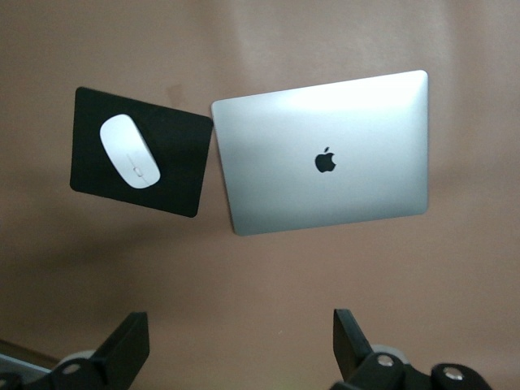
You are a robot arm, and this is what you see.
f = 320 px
| forward gap from fingertips along the gripper's axis to the silver-grey laptop at (326, 154) (m) | 0.313 |
| the silver-grey laptop at (326, 154) up/down from approach axis (gripper frame) (m) | up: 0.100 |
| the silver-grey laptop at (326, 154) sideways correction (m) | right: 0.104 |
